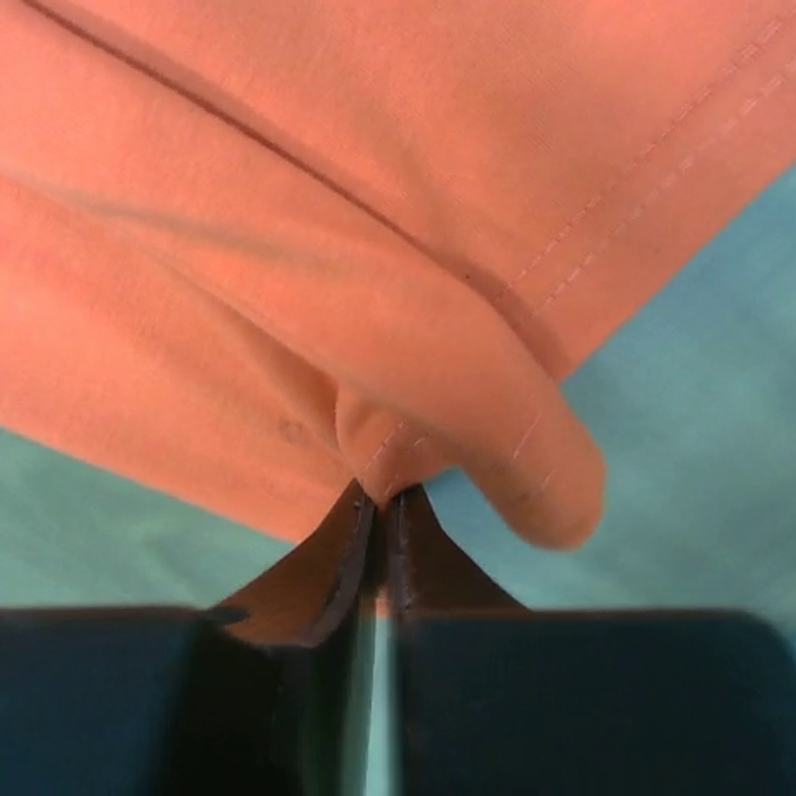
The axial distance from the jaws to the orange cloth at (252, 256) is 0.6 inches.
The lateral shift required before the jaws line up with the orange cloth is 0.9 inches left.
